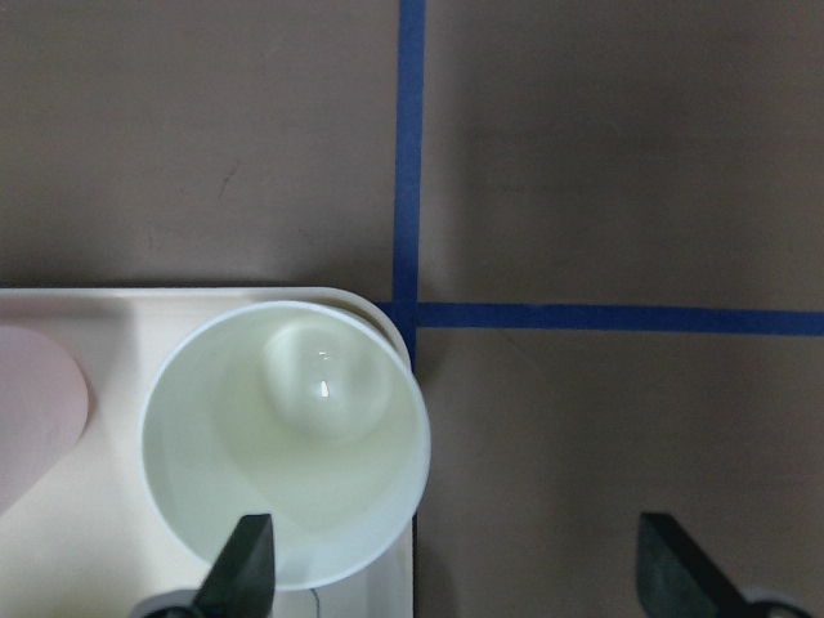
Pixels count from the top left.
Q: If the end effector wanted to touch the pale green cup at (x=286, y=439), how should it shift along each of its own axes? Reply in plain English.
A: I'd say 0.062 m left, 0.002 m up and 0.065 m forward.
